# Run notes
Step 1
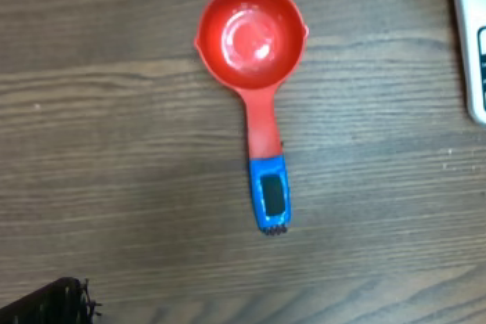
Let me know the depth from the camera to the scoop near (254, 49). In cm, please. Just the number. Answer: 29.3
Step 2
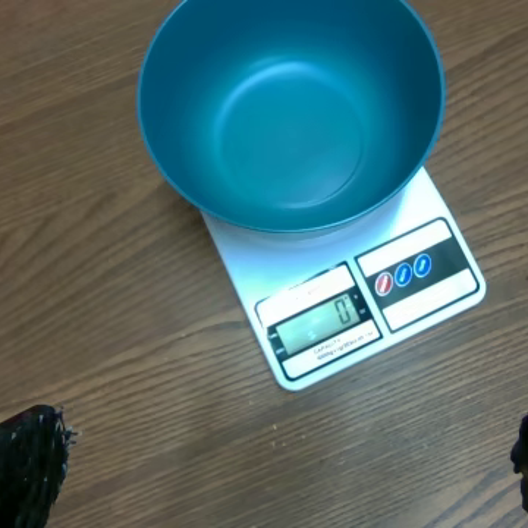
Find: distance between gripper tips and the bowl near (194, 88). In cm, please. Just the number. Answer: 25.8
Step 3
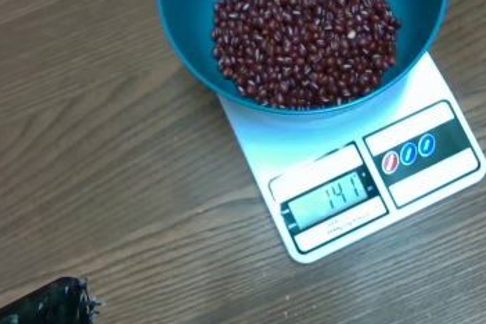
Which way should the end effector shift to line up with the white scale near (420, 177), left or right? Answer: right
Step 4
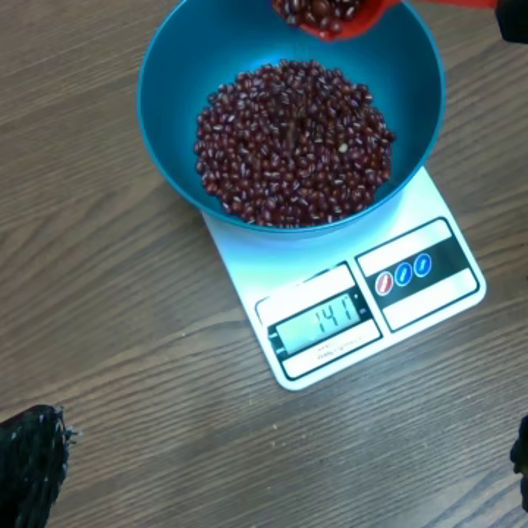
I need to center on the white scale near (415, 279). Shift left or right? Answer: right
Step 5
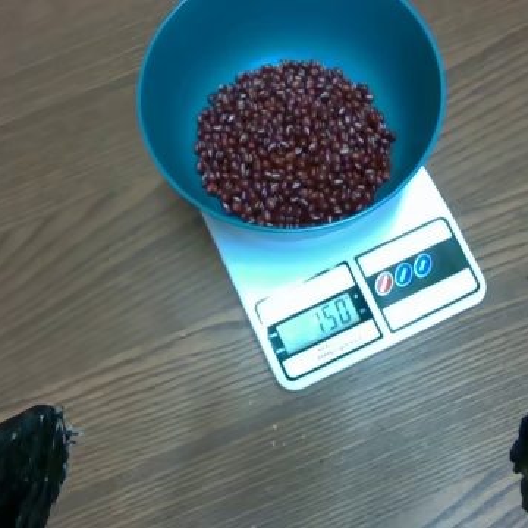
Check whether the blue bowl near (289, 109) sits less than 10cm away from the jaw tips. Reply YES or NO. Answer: NO
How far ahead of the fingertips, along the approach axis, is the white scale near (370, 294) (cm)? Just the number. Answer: 20.3
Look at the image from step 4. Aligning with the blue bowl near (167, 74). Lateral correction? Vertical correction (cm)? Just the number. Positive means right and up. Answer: (-7.7, 5.0)
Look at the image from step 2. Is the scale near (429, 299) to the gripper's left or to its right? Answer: right
